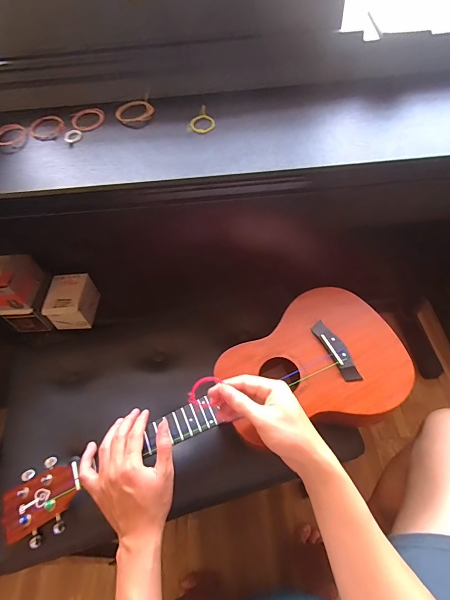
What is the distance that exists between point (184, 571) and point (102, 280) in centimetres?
91.4

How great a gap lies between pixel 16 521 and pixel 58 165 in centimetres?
52.4

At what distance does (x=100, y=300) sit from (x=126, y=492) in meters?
0.948

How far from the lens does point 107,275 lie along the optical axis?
126.2 cm

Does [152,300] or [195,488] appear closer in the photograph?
[195,488]

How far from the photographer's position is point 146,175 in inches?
20.96

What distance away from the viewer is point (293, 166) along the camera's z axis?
20.64 inches

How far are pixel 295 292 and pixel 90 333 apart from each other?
0.785 meters

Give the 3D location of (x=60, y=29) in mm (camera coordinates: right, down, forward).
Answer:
(-294, -481, 617)

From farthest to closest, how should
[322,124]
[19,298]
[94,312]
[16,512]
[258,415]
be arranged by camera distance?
[94,312] > [19,298] > [322,124] > [16,512] > [258,415]

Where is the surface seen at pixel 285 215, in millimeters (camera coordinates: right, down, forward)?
(225, -312, 1285)

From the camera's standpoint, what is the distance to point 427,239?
4.215ft

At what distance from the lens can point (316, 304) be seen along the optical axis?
551mm

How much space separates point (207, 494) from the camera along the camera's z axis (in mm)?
506

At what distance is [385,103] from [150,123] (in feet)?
1.326

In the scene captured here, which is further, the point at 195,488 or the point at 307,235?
the point at 307,235

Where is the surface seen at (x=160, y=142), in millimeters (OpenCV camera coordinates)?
(-106, -257, 567)

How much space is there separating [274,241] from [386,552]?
1.104 meters

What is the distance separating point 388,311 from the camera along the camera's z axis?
50.54 inches

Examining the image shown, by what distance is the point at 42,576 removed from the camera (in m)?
0.902

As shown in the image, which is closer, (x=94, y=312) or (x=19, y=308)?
(x=19, y=308)

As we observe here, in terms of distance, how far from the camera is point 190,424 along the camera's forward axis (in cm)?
47.7

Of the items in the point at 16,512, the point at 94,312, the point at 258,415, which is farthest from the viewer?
the point at 94,312
